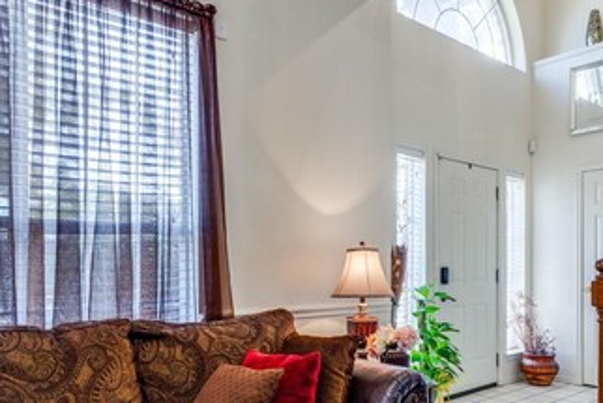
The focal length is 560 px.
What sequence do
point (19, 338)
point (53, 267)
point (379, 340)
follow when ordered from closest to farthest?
point (19, 338), point (53, 267), point (379, 340)

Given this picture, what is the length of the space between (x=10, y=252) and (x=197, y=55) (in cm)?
127

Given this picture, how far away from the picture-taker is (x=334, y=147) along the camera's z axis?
3475mm

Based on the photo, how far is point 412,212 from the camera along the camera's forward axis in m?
4.37

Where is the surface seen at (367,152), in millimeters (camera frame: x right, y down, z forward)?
(439, -301, 3677)

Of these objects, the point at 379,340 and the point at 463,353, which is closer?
the point at 379,340

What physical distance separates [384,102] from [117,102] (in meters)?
1.87

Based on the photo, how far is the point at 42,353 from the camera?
1.96 metres

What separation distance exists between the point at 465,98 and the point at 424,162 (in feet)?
2.71

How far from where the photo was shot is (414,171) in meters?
4.44

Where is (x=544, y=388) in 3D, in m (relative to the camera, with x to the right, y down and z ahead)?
(2.19, 1.69, 4.78)

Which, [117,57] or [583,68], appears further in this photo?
[583,68]

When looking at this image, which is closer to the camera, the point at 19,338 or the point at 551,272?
the point at 19,338

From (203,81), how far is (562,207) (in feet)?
12.6

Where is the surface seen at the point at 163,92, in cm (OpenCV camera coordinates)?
(-63, -49, 273)

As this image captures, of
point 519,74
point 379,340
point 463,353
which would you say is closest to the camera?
point 379,340

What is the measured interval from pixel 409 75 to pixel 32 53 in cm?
280

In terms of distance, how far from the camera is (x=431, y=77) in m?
4.60

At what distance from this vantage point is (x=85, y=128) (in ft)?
8.12

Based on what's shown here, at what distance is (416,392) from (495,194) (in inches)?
131

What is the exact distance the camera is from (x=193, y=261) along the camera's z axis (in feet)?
8.95

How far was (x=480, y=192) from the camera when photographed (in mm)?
4944

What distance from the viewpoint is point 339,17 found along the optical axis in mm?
3604
